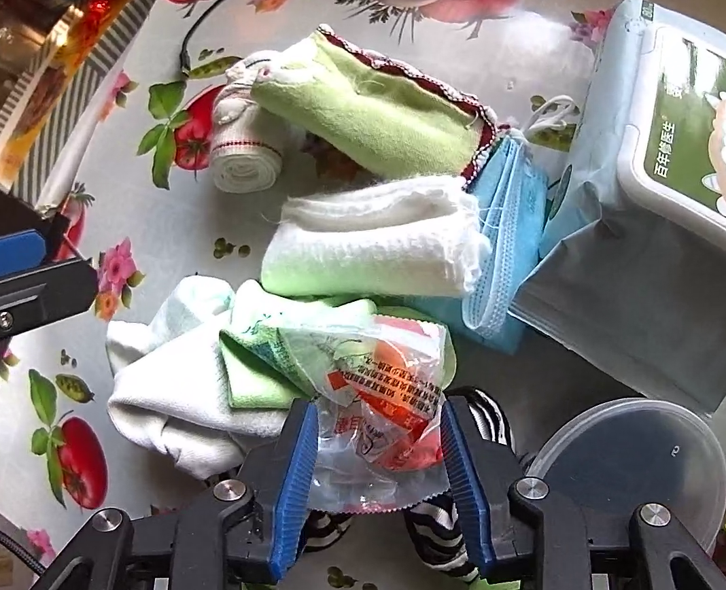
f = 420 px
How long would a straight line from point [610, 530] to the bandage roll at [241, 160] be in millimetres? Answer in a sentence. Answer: The distance is about 202 mm.
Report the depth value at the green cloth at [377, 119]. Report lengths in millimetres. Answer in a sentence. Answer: I'd say 165 mm.
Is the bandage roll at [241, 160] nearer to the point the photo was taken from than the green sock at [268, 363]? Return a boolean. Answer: false
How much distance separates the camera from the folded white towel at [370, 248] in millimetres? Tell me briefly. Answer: About 153 mm from the camera.
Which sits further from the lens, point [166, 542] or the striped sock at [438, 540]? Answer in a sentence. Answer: That would be the striped sock at [438, 540].
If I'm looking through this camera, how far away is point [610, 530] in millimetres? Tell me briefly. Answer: 60 mm.
